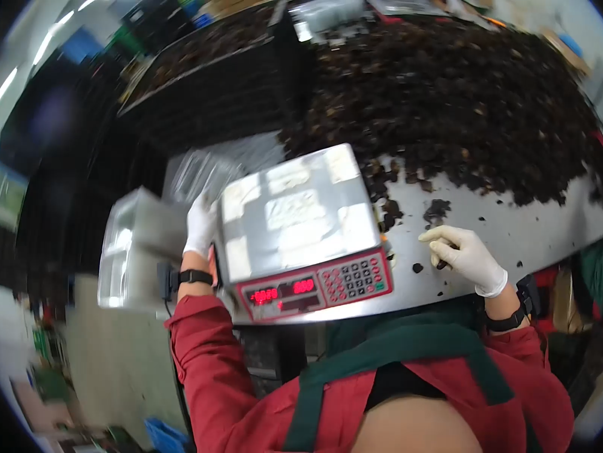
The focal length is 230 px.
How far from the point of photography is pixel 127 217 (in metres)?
0.406

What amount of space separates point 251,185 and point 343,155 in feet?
0.656

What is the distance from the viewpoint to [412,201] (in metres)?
0.481

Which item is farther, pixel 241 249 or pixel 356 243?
pixel 241 249

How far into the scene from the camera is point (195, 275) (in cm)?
37.7

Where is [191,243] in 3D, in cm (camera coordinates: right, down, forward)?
(-21.4, 3.3, 41.7)

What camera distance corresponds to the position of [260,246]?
429mm

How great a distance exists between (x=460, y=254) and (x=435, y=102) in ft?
1.249

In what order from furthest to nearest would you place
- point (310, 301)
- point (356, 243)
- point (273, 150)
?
1. point (273, 150)
2. point (310, 301)
3. point (356, 243)

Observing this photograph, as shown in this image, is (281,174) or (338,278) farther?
(281,174)

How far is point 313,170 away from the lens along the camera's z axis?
0.444 metres

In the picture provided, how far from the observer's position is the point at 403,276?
1.454ft

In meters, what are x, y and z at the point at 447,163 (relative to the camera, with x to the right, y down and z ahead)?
(0.345, -0.148, 0.458)

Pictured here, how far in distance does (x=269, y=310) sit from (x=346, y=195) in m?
0.278

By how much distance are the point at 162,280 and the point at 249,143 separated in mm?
465

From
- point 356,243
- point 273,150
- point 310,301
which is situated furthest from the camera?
point 273,150

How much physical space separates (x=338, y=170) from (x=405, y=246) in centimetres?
21.3

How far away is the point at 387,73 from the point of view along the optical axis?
450mm

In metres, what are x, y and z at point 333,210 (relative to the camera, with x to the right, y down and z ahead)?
(0.057, -0.028, 0.409)

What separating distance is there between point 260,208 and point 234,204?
7.0 cm

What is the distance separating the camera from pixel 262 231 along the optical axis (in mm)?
438

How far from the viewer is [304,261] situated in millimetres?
396
